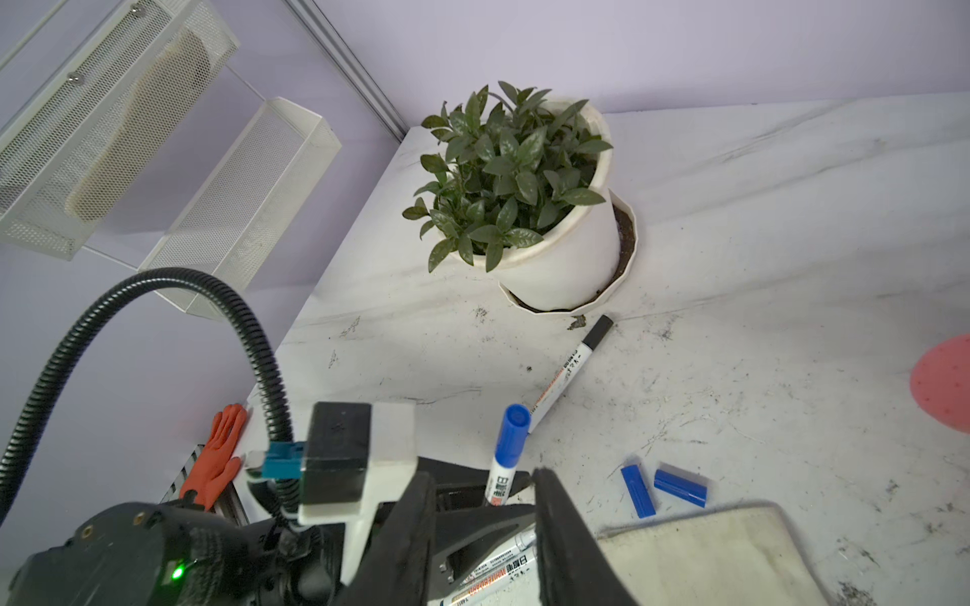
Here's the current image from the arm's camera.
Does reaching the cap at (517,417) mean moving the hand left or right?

right

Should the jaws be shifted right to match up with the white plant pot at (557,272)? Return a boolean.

true

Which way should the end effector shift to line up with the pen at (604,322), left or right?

right

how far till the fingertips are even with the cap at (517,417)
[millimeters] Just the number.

58

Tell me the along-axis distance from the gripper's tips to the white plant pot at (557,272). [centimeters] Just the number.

21.4

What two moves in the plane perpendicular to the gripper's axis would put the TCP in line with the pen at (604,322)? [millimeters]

127 right, then 88 down

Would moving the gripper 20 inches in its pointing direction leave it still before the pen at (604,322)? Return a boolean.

false

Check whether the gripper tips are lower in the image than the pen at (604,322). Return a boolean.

true

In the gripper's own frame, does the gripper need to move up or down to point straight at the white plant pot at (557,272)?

down

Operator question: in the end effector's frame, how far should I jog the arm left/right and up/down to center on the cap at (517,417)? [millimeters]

20 right, then 35 down

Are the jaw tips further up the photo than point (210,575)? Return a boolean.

true

